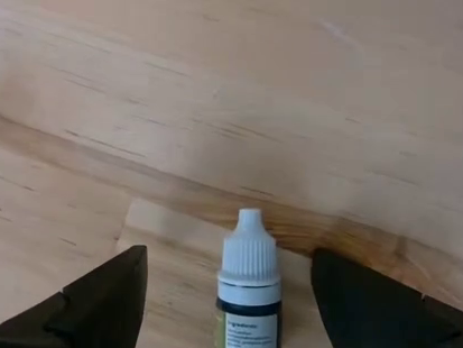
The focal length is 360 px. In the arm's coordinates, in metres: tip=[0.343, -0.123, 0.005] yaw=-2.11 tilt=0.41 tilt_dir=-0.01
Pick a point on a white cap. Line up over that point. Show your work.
White cap: pixel (250, 271)
Going straight down, the gripper lands at: (238, 267)
Error right in the image ≈ 0.004 m
Error up in the image ≈ 0.001 m
Image right, in the arm's axes = (cos(yaw), sin(yaw)) = (cos(-2.11), sin(-2.11)) = (-0.513, -0.858)
Image up, in the arm's axes = (-sin(yaw), cos(yaw)) = (0.858, -0.513)
Move = error right · image right + error up · image up = 0.004 · (-0.513, -0.858) + 0.001 · (0.858, -0.513) = (-0.001, -0.004) m
New position = tip + move = (0.343, -0.123) + (-0.001, -0.004) = (0.342, -0.127) m
Distance to move = √((-0.001)² + (-0.004)²) = 0.004 m
Lined up already (within 0.02 m)? 0.004 < 0.02, so yes
